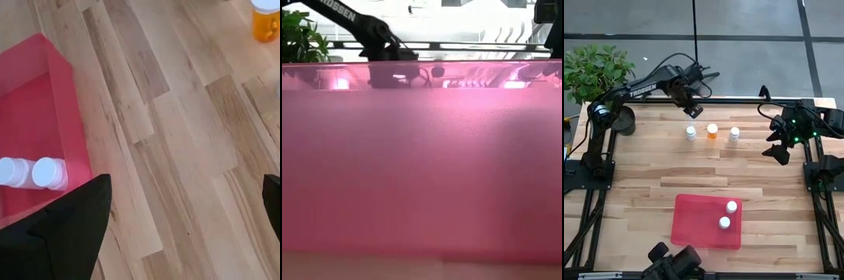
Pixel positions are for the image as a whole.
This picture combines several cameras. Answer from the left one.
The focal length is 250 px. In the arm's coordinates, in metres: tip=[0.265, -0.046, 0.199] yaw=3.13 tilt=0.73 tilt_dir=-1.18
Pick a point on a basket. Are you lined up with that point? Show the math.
Basket: pixel (6, 148)
Spot straight below the gripper: (234, 206)
Error right in the picture ≈ -0.367 m
Error up in the picture ≈ 0.100 m
Picture right, in the arm's axes = (cos(yaw), sin(yaw)) = (cos(3.13), sin(3.13)) = (-1.000, 0.012)
Picture up, in the arm's axes = (-sin(yaw), cos(yaw)) = (-0.012, -1.000)
Move = error right * picture right + error up * picture up = -0.367 * (-1.000, 0.012) + 0.100 * (-0.012, -1.000) = (0.366, -0.104) m
Goal = tip + move = (0.265, -0.046) + (0.366, -0.104) = (0.631, -0.150) m
Distance to move = sqrt(0.366^2 + (-0.104)^2) = 0.380 m
Lined up (within 0.02 m)? 0.380 >= 0.02, so no
